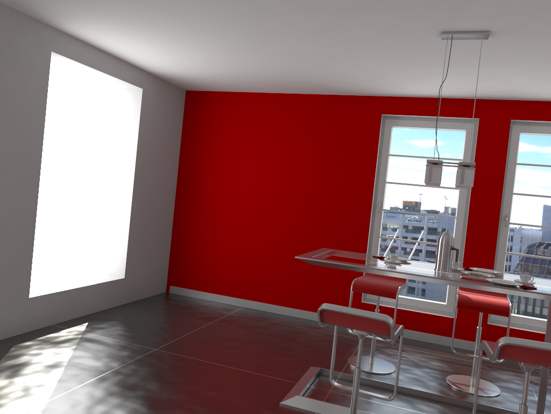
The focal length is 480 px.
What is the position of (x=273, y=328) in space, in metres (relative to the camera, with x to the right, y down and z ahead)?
(-0.02, 1.27, 5.00)

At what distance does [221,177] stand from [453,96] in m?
2.81

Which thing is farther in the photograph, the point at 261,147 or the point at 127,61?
the point at 261,147

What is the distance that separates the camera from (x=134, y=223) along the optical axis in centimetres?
537

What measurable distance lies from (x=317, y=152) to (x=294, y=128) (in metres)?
0.41

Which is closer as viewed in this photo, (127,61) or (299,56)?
(299,56)

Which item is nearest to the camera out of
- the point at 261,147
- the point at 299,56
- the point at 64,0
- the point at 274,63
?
the point at 64,0

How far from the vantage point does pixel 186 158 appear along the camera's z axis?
609 cm

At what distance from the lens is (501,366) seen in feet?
14.8

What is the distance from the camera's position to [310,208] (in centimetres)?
555

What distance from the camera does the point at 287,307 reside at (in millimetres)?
5621

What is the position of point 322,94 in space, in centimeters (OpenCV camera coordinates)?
(54, -130, 552)

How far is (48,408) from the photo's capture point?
2.82m

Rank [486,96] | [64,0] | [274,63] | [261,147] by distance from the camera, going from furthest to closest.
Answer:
[261,147] → [486,96] → [274,63] → [64,0]

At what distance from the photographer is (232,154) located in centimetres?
588

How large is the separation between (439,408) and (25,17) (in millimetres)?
4306

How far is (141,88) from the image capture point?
525 cm

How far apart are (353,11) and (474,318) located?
346 cm

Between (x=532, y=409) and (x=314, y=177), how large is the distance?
3.07 meters

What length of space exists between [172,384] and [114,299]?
212cm

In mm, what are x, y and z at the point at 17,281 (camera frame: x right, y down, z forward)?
(-2137, 617, 3952)

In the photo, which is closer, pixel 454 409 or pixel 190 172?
pixel 454 409

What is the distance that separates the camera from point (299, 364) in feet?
13.1
